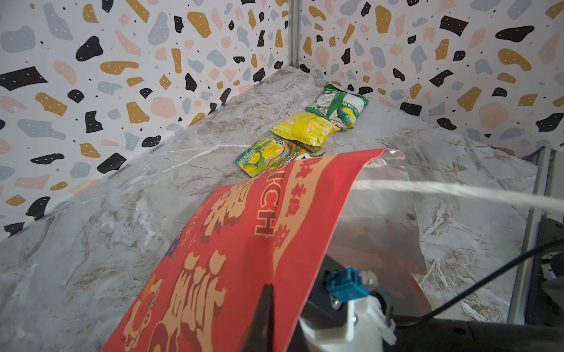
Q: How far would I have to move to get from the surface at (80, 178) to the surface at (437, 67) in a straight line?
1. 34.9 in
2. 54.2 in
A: 1
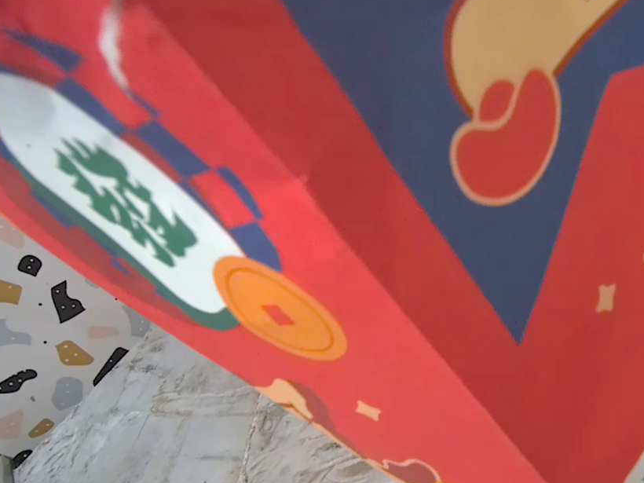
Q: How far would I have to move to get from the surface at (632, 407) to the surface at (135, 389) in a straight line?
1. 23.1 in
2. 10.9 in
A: 1
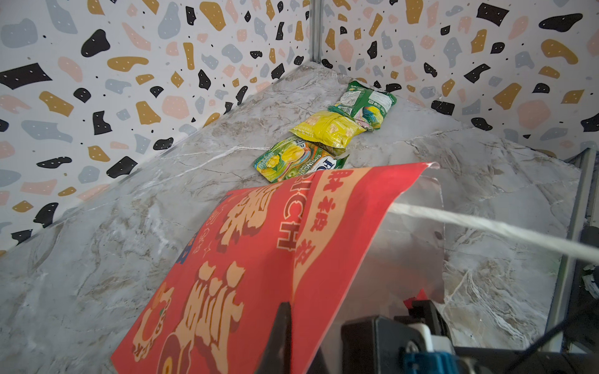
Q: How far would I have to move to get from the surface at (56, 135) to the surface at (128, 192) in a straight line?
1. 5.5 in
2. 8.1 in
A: 1
